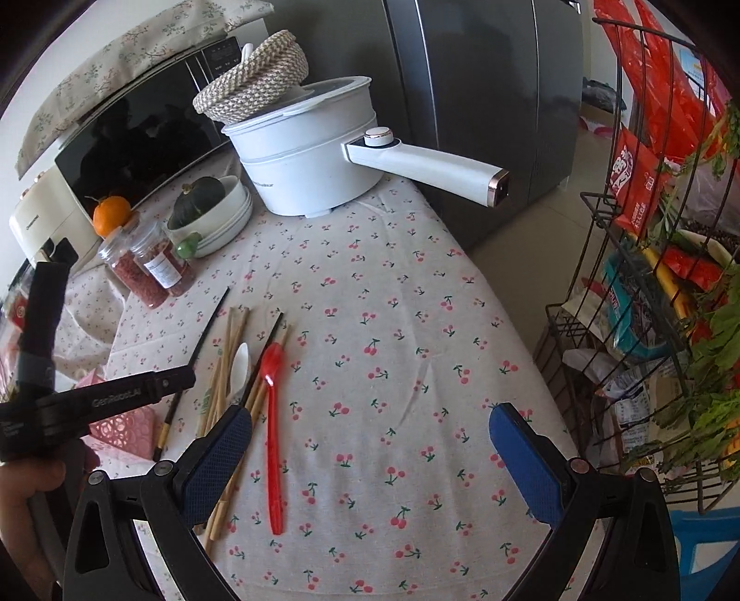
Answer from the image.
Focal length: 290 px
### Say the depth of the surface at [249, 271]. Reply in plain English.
0.367 metres from the camera.

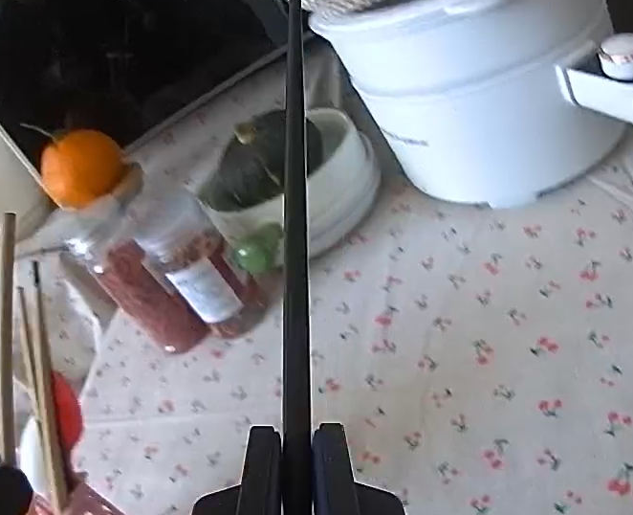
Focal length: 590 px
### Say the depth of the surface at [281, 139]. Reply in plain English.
0.506 metres from the camera.

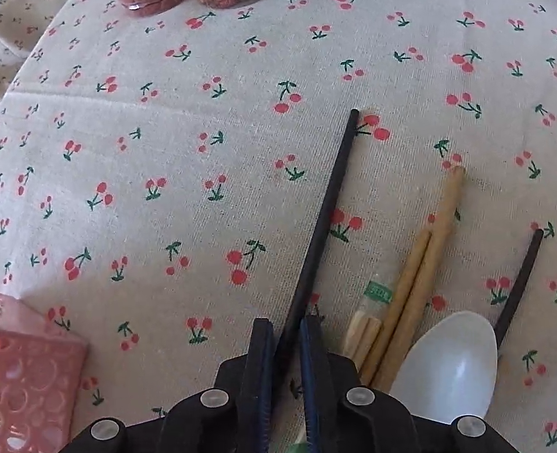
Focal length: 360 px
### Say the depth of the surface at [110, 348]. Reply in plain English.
0.137 metres from the camera.

